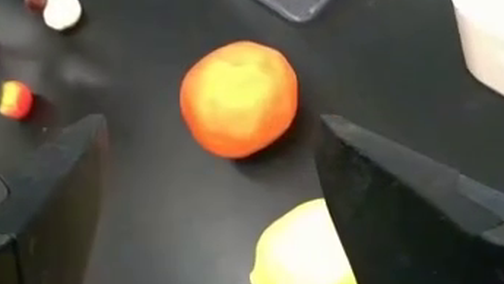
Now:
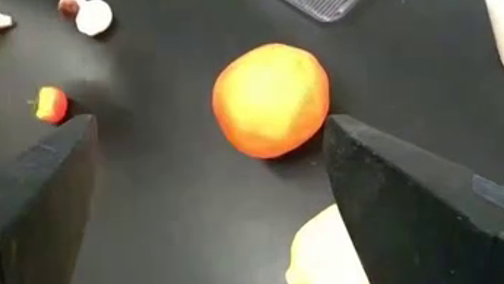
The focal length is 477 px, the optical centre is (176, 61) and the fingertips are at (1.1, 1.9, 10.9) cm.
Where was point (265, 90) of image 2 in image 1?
[234, 89]
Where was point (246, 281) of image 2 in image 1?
out of view
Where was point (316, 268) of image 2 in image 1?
[280, 270]
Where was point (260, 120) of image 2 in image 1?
[228, 119]
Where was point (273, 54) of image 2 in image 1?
[243, 53]
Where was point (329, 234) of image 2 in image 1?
[295, 236]
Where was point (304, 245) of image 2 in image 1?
[269, 246]
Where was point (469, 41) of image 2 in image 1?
[437, 45]
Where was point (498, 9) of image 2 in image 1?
[464, 13]
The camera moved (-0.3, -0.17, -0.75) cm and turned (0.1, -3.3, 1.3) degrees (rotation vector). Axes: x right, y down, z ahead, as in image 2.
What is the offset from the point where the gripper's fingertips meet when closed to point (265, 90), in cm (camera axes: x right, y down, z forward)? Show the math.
Same point in image 1: (234, 89)
Lens distortion: small
Corrected for the turn = (234, 89) rotated by (-0.1, 3.3, -1.3) degrees = (263, 88)
Disparity in x = 263 − 265 = -2 px, too small to triangulate
Depth by eye ≈ 29.2 cm
Right of the camera = (x − centre x) × depth ÷ focal length = (265 − 176) × 29.2 ÷ 477 = 5.4 cm
Down from the camera = (y − centre y) × depth ÷ focal length = (90 − 61) × 29.2 ÷ 477 = 1.8 cm
Offset = (right, down, depth) − fingertips = (5.4, 1.8, 29.2) − (1.1, 1.9, 10.9) = (4.3, -0.1, 18.3) cm
Between the fingers? no
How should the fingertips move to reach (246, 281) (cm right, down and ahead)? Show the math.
Same point in image 1: out of view, so can't triangulate
Depth by eye ≈ 30.9 cm
Right of the camera ≈ 4.5 cm
Down from the camera ≈ 14.4 cm
Offset = (right, down, depth) − fingertips = (4.5, 14.4, 30.9) − (1.1, 1.9, 10.9) = (3.4, 12.5, 20.0) cm
Between the fingers? no
